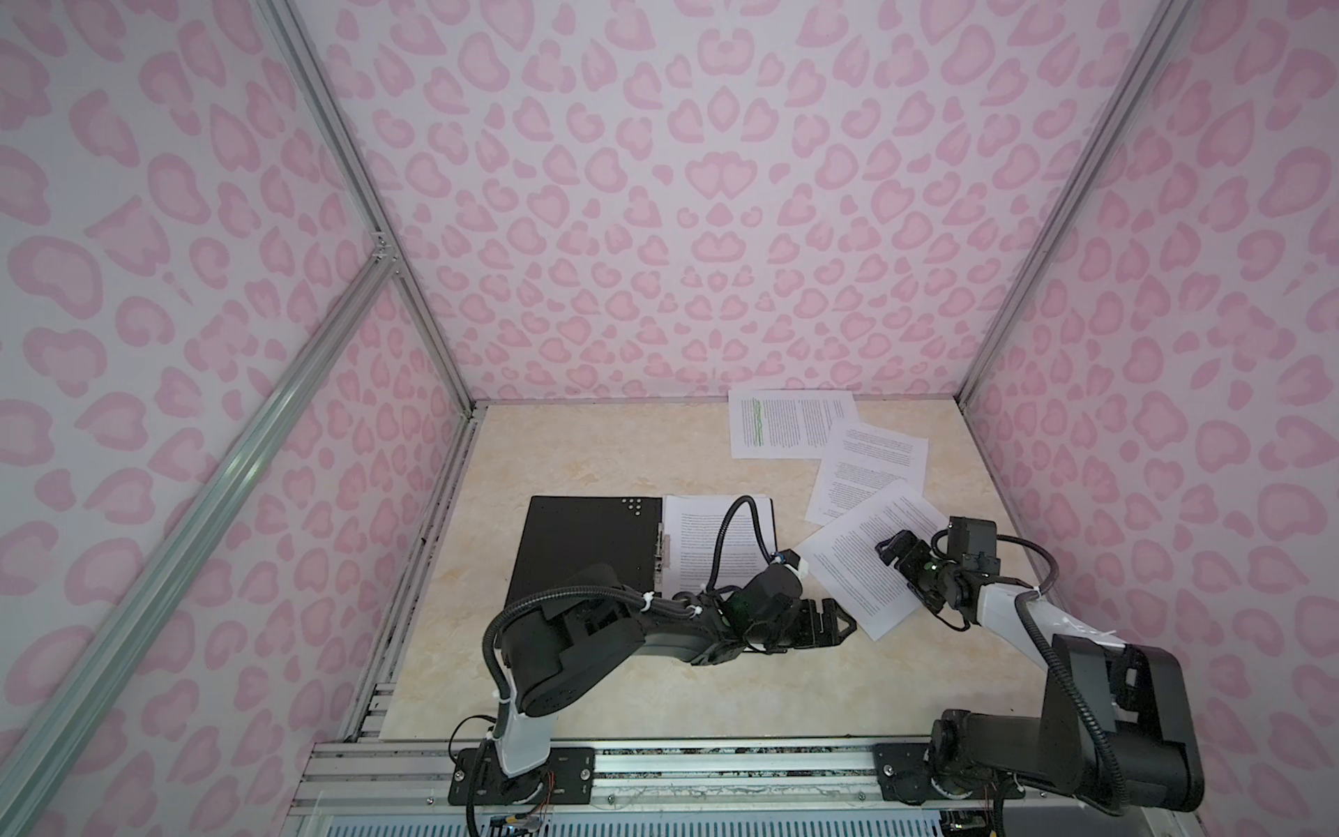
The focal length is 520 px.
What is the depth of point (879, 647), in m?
0.87
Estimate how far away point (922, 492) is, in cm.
106.6
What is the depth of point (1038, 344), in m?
1.03
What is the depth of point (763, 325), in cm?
112.0
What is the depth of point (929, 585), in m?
0.79
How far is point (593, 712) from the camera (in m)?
0.81
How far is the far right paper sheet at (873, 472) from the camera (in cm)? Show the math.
Real size ≈ 22.1 cm
Endpoints: (819, 467), (927, 476)
Apparent size = √((927 − 819)² + (476 − 467)²) = 108 px
Depth = focal length × real size ÷ apparent size = 520 × 22.1 ÷ 108 = 106.4 cm
